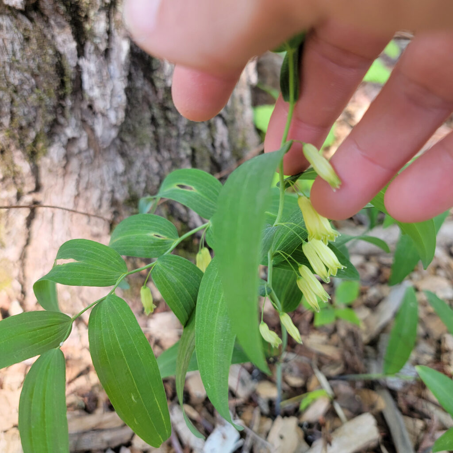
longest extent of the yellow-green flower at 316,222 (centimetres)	2.2
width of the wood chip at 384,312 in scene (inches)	0.6
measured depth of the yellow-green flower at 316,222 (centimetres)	19.8
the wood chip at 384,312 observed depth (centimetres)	36.8
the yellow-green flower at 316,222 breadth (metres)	0.009
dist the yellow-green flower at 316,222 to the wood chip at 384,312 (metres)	0.201
